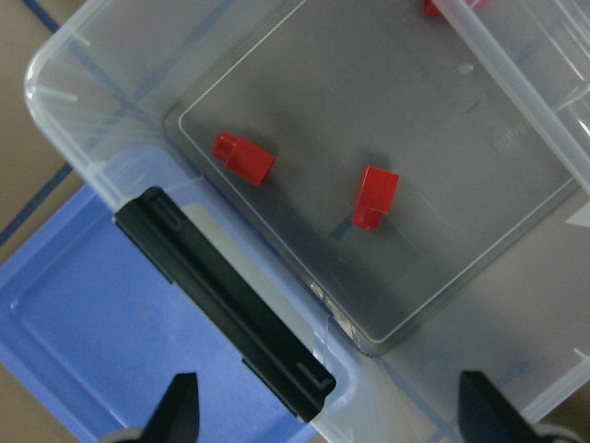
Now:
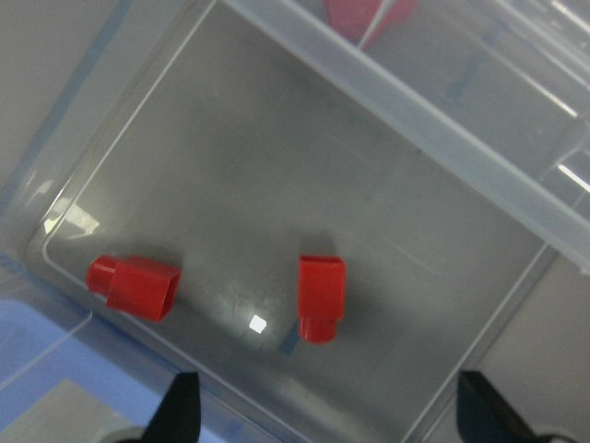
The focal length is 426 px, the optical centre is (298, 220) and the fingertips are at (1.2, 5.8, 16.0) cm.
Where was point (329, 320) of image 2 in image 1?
[378, 213]
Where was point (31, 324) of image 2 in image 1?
[167, 165]
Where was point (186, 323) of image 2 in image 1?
[270, 196]
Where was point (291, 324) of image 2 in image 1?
[344, 218]
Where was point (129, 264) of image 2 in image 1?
[246, 142]
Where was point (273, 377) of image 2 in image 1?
[322, 252]
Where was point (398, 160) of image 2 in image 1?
[452, 113]
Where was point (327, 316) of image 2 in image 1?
[378, 209]
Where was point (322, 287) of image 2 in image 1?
[379, 188]
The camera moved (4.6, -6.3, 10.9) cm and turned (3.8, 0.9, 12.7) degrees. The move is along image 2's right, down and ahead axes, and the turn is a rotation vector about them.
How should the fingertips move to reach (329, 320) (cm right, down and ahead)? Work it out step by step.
Same point in image 1: (378, 213)
Lens distortion: small
With the camera's turn undone = (378, 213) rotated by (-3.8, -0.9, -12.7) degrees = (371, 224)
Parallax in y = 224 − 320 = -96 px
Pixels from centre = 224 − 220 = 4 px
Depth = (focal length × move down − pixels from centre × move ahead) ÷ parallax = (426 × (-6.3) − 4 × 10.9) ÷ (-96) = (-2683.8 − 43.6) ÷ (-96) = -2727.4 ÷ (-96) = 28.4 cm
Right of the camera = (x − centre x) × depth ÷ focal length = (329 − 298) × 28.4 ÷ 426 = 2.1 cm
Down from the camera = (y − centre y) × depth ÷ focal length = (320 − 220) × 28.4 ÷ 426 = 6.7 cm
Offset = (right, down, depth) − fingertips = (2.1, 6.7, 28.4) − (1.2, 5.8, 16.0) = (0.9, 0.9, 12.4) cm
Between the fingers? no
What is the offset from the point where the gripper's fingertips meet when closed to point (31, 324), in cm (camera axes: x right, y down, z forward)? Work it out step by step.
Same point in image 1: (167, 165)
Lens distortion: small
With the camera's turn undone = (167, 165) rotated by (-3.8, -0.9, -12.7) degrees = (154, 224)
Parallax in x = 154 − 31 = 123 px
Pixels from centre = 154 − 298 = -144 px
Depth = (focal length × move right − pixels from centre × move ahead) ÷ parallax = (426 × 4.6 − (-144) × 10.9) ÷ 123 = (1959.6 − (-1569.6)) ÷ 123 = 3529.2 ÷ 123 = 28.7 cm
Right of the camera = (x − centre x) × depth ÷ focal length = (31 − 298) × 28.7 ÷ 426 = -18.0 cm
Down from the camera = (y − centre y) × depth ÷ focal length = (324 − 220) × 28.7 ÷ 426 = 7.0 cm
Offset = (right, down, depth) − fingertips = (-18.0, 7.0, 28.7) − (1.2, 5.8, 16.0) = (-19.2, 1.2, 12.7) cm
Between the fingers? no
